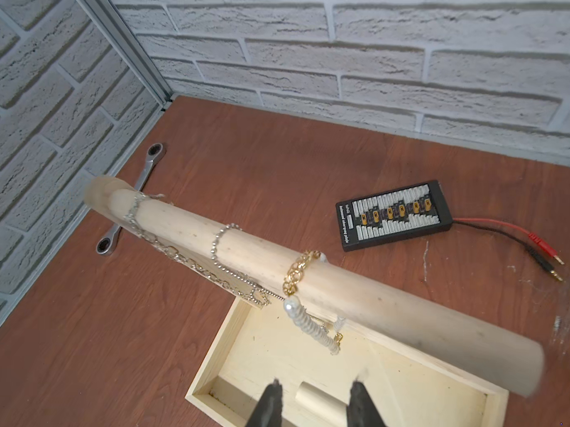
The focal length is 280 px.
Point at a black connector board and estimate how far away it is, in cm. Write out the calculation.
Position in the image: (400, 213)
Endpoints: (339, 227), (446, 204)
Size in pixels = √((446 − 339)² + (227 − 204)²) = 109 px
Physical size ≈ 14.2 cm
Distance from the camera = focal length × physical size / size in pixels = 280 × 14.2 / 109 = 36.5 cm
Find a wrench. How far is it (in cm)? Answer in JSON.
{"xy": [107, 243], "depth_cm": 48.4}
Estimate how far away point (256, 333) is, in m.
0.363
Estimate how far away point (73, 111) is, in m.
0.536
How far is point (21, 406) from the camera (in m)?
0.398
